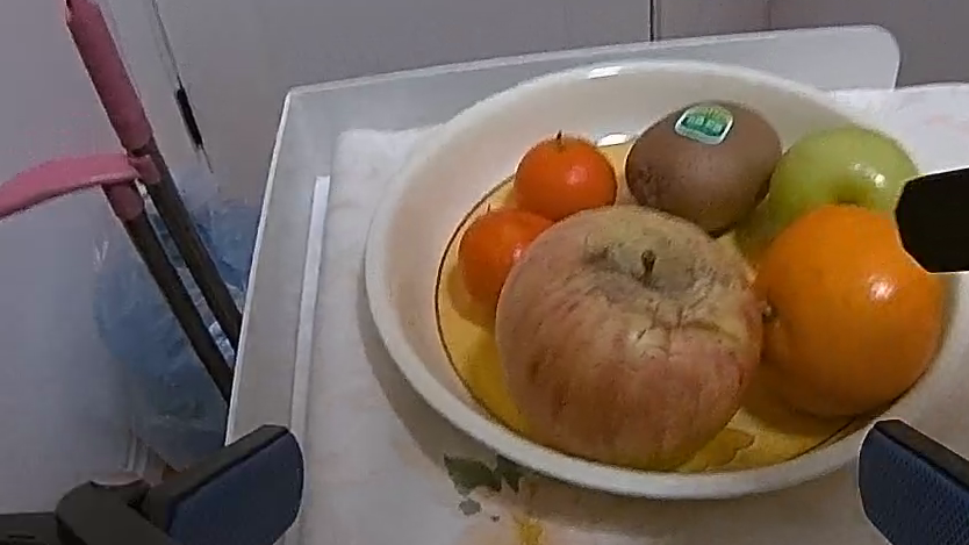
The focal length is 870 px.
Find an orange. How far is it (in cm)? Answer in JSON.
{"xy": [854, 313], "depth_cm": 22.1}
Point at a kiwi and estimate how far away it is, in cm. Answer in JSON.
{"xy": [698, 166], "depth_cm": 29.8}
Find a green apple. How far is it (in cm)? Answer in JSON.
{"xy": [840, 166], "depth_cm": 27.2}
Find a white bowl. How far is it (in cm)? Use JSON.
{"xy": [479, 145], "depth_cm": 33.1}
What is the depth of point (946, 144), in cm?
36.3
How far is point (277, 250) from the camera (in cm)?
28.5
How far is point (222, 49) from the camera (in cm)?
124.4
